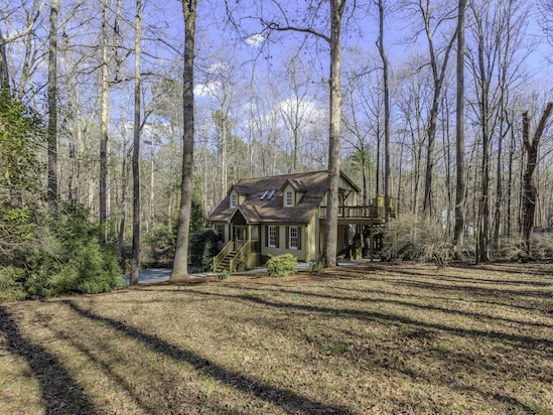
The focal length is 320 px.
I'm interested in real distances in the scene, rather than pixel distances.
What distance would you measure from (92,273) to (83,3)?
984 cm

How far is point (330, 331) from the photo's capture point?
494cm

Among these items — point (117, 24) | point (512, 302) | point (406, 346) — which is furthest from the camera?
point (117, 24)

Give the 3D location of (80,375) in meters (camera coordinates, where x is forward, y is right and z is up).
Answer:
(4.20, -2.52, -2.15)

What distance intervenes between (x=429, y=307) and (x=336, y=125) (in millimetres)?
6890

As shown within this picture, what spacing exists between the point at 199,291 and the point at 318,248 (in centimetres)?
1247

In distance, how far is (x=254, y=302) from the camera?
685 cm

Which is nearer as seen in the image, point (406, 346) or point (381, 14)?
point (406, 346)

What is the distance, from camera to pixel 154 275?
19200mm

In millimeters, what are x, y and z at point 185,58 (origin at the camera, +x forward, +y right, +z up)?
(11195, -3152, 5181)

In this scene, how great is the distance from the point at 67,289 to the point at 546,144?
90.5ft

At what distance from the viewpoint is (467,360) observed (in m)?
3.86

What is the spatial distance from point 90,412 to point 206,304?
11.7ft

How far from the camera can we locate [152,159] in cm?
2904

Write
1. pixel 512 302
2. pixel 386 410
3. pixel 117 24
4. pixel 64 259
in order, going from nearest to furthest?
pixel 386 410
pixel 512 302
pixel 64 259
pixel 117 24

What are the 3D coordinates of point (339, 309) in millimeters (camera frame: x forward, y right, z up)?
(5938, 1188, -1908)

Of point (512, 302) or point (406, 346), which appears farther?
point (512, 302)

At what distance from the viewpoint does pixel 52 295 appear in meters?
9.09

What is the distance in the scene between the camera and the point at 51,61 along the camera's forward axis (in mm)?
10949

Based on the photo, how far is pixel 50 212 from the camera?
6.47m

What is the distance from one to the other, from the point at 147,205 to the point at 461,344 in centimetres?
3531

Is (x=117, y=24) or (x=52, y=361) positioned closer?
(x=52, y=361)

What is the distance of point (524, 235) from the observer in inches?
443
